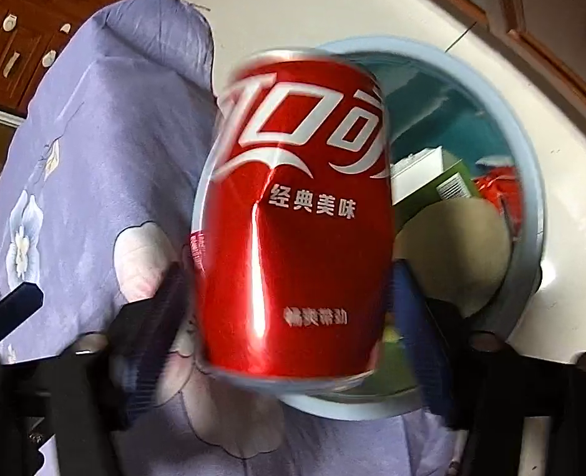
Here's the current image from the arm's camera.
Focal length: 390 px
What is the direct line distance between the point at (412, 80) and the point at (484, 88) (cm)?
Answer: 6.2 cm
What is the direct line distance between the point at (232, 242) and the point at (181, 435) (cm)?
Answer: 16.1 cm
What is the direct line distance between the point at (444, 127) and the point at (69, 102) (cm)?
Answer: 37.2 cm
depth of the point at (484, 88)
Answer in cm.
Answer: 17.0 cm
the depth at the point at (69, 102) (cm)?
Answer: 34.5 cm
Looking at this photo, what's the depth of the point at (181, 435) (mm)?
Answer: 198 mm
